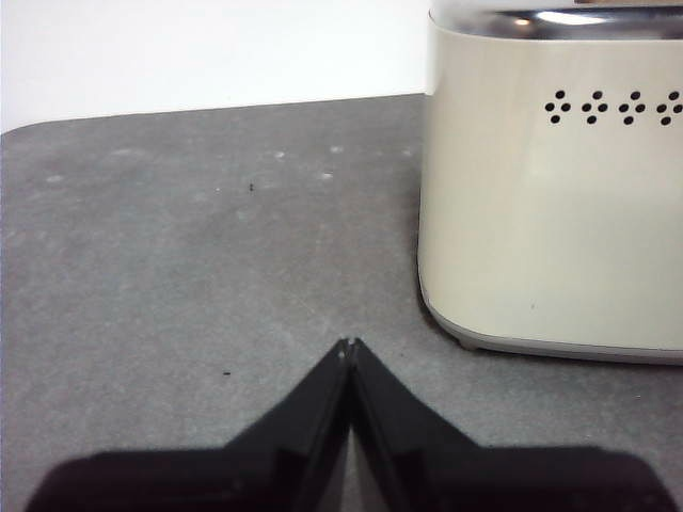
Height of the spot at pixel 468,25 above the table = 17.4 centimeters.
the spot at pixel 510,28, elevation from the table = 17.5 centimeters.
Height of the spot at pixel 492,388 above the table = 0.0 centimeters.
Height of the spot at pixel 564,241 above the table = 8.8 centimeters.
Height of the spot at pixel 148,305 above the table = 0.0 centimeters.
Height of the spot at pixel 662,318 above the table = 4.5 centimeters.
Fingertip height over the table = 11.2 centimeters.
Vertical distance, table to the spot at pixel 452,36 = 17.0 centimeters.
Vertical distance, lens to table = 20.9 centimeters.
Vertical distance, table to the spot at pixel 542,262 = 7.5 centimeters.
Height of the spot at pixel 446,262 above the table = 6.1 centimeters.
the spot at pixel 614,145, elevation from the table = 13.3 centimeters.
